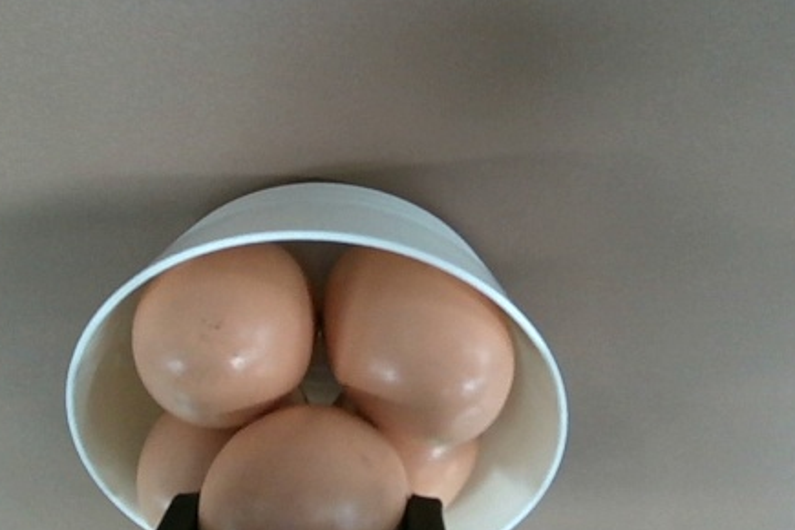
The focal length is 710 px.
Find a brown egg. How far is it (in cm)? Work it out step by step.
Location: (302, 505)
Edge pixels: (200, 508), (404, 508)
Apparent size = 404 - 200 = 204 px
Actual size ≈ 4.2 cm
Depth = focal length · actual size / apparent size = 710 · 4.2 / 204 = 14.6 cm
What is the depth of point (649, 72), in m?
0.166
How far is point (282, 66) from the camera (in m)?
0.166
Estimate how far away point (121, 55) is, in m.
0.166
